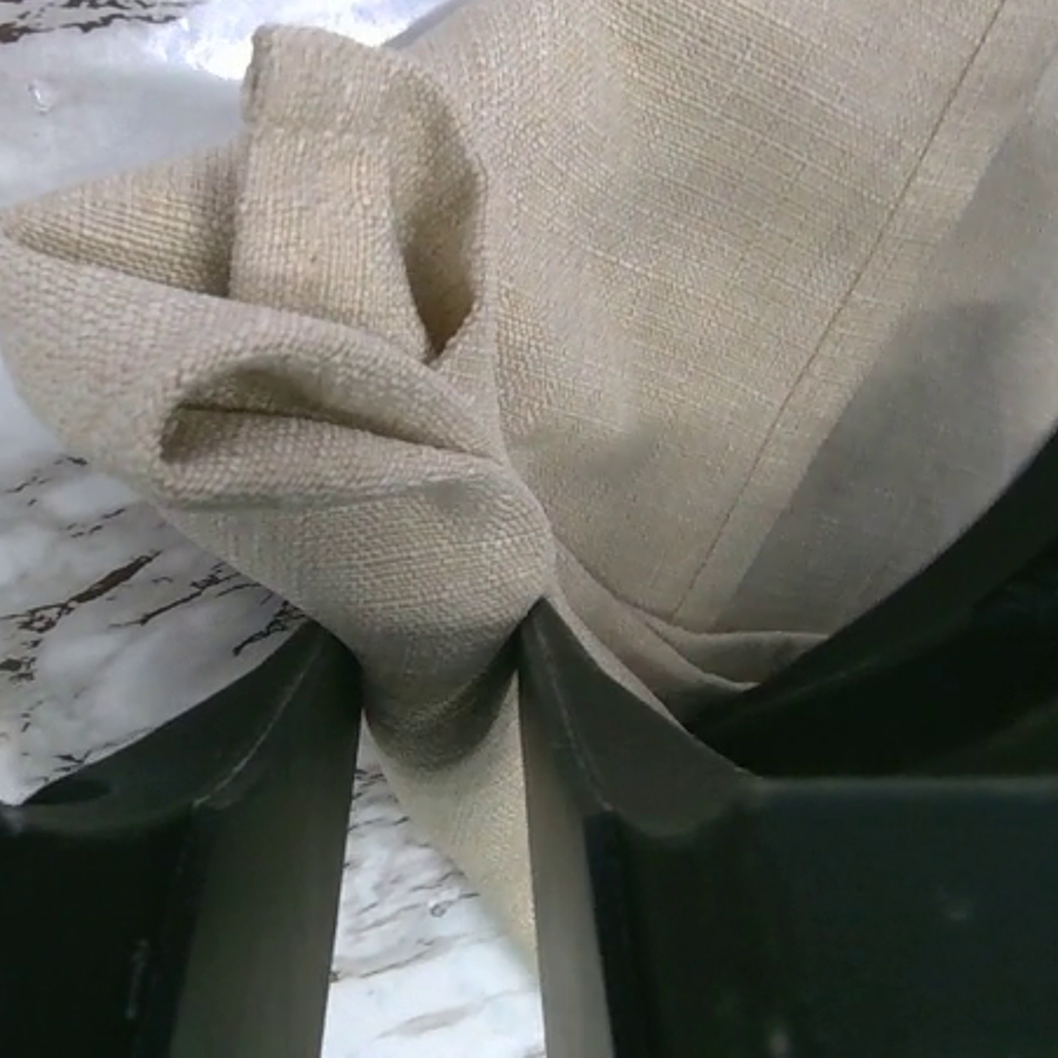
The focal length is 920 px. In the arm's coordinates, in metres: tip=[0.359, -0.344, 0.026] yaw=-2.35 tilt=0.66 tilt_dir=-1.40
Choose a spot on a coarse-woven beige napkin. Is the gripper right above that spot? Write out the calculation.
Coarse-woven beige napkin: at (650, 296)
Where the gripper would land: (438, 621)
Gap right in the image ≈ 0.041 m
Gap up in the image ≈ 0.050 m
Image right, in the arm's axes = (cos(yaw), sin(yaw)) = (cos(-2.35), sin(-2.35)) = (-0.703, -0.711)
Image up, in the arm's axes = (-sin(yaw), cos(yaw)) = (0.711, -0.703)
Move = gap right × image right + gap up × image up = 0.041 × (-0.703, -0.711) + 0.050 × (0.711, -0.703) = (0.007, -0.064) m
Target = tip + move = (0.359, -0.344) + (0.007, -0.064) = (0.366, -0.408) m
Length of the move = √(0.007² + (-0.064)²) = 0.064 m
Lined up (within 0.02 m)? 0.064 ≥ 0.02, so no
